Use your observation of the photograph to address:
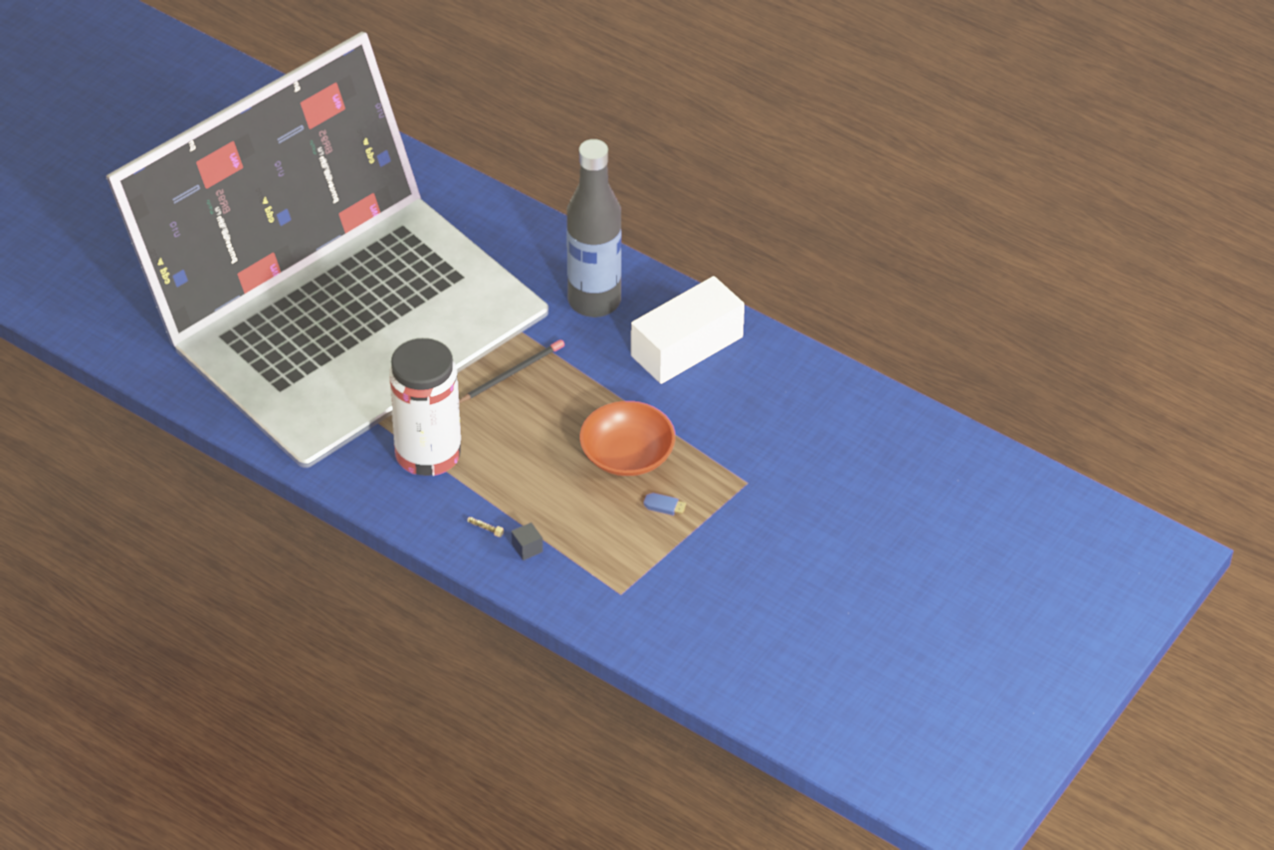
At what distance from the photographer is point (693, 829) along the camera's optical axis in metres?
3.751

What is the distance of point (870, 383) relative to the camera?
3.419 metres

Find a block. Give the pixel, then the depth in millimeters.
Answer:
(527,541), 3236 millimeters

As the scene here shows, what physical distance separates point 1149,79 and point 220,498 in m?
1.553

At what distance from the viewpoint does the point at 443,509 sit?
3.297 m

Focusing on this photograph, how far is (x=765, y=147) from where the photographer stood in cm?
453.9

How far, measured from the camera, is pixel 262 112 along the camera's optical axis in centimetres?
342.4

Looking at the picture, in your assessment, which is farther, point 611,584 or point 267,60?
point 267,60

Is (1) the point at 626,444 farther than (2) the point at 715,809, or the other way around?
(2) the point at 715,809

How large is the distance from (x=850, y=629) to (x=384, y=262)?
0.720 m

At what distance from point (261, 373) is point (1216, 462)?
1402 millimetres

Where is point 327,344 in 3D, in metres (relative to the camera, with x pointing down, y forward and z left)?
(-0.089, 3.435, 0.342)

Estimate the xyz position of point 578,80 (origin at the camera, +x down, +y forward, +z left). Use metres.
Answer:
(-0.515, 4.633, 0.087)

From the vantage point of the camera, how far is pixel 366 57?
11.451 feet

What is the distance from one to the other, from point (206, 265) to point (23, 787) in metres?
0.764

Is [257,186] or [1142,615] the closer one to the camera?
[1142,615]

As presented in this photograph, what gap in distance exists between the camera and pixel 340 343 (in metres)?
3.437

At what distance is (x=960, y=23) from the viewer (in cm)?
472.3
